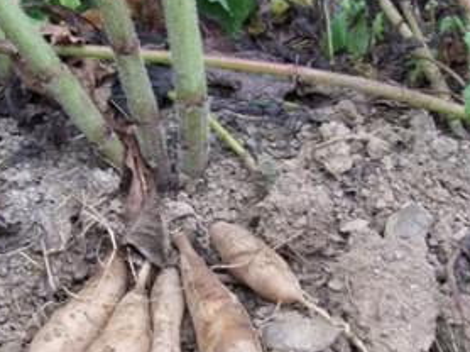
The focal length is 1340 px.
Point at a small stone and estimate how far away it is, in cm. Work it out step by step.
Pixel: (298, 334)
Edges: (262, 330), (338, 335)
Size in the image = √((338 - 262)² + (335 - 330)²) = 76 px
Real size ≈ 5.1 cm
Depth = focal length × real size / size in the image = 1340 × 5.1 / 76 = 89.9 cm
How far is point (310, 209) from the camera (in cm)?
96.2
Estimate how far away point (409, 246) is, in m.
0.95
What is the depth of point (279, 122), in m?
1.07
